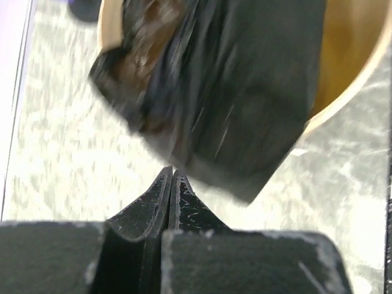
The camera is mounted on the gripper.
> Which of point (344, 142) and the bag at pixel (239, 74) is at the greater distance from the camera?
point (344, 142)
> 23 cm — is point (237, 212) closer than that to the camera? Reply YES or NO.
NO.
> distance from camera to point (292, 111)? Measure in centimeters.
16.9
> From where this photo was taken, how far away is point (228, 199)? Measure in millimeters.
456
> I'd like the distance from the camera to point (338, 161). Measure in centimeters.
40.7
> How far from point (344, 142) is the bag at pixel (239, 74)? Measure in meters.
0.303
